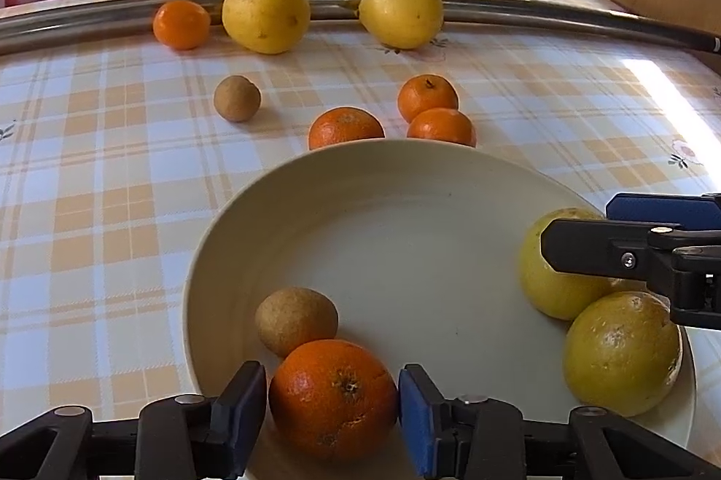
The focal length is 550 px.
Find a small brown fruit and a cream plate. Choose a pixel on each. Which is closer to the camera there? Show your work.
Small brown fruit: at (296, 320), depth ≈ 17.5 cm
Cream plate: at (412, 234), depth ≈ 24.1 cm
Comparison: 17.5 < 24.1
Answer: small brown fruit
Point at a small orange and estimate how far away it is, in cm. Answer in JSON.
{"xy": [181, 23], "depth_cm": 34.1}
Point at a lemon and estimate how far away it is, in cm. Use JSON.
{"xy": [558, 278], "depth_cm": 19.6}
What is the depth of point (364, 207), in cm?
24.6
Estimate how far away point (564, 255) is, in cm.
17.9
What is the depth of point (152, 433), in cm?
8.7
